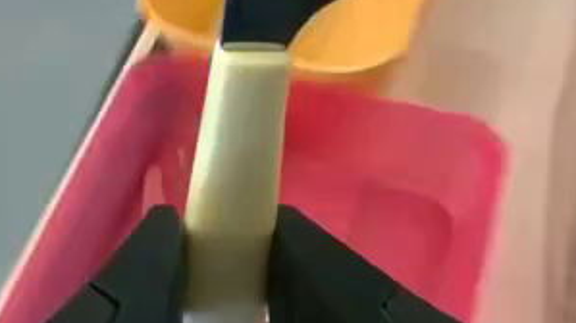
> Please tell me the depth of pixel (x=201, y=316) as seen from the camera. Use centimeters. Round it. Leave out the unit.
10
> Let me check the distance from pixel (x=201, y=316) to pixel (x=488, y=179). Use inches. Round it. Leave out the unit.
9
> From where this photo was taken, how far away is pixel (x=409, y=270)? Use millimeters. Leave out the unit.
333
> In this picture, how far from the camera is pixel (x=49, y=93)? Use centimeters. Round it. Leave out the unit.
153
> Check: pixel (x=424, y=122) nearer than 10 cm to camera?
no
